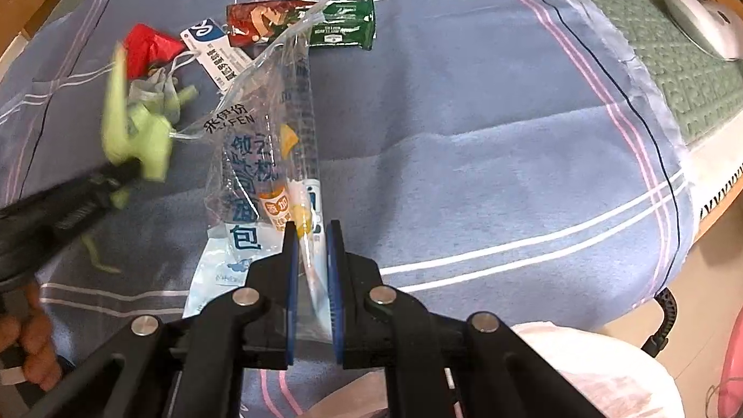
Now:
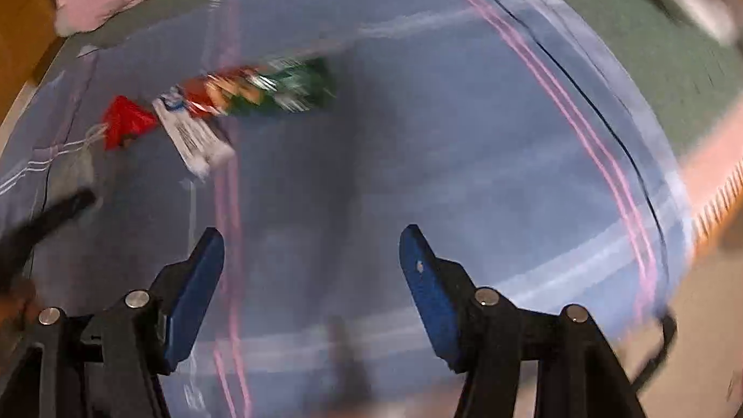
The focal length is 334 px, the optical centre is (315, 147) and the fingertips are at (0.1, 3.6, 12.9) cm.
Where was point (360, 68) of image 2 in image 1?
[403, 19]
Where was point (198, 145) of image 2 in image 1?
[236, 72]
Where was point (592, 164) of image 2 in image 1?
[618, 133]
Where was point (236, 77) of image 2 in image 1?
[280, 8]
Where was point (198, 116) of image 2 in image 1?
[237, 43]
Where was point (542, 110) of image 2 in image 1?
[572, 81]
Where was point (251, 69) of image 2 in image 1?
[296, 3]
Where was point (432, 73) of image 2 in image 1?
[472, 32]
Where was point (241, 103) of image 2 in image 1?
[284, 33]
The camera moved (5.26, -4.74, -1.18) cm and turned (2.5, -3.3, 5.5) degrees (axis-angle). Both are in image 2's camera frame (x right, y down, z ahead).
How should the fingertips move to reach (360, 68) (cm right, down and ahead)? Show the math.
Match in image 1: (403, 19)
Lens distortion: too large to triangulate
Depth ≈ 33.9 cm
Right of the camera ≈ 4.7 cm
Down from the camera ≈ -8.2 cm
Offset = (right, down, depth) - fingertips = (4.7, -8.2, 33.9) - (0.1, 3.6, 12.9) = (4.6, -11.8, 21.0) cm
Between the fingers? no
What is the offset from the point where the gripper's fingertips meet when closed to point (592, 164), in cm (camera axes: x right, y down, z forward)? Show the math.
Match in image 1: (618, 133)
Lens distortion: too large to triangulate
Depth ≈ 20.5 cm
Right of the camera ≈ 23.0 cm
Down from the camera ≈ 1.4 cm
Offset = (right, down, depth) - fingertips = (23.0, 1.4, 20.5) - (0.1, 3.6, 12.9) = (22.9, -2.2, 7.6) cm
Between the fingers? no
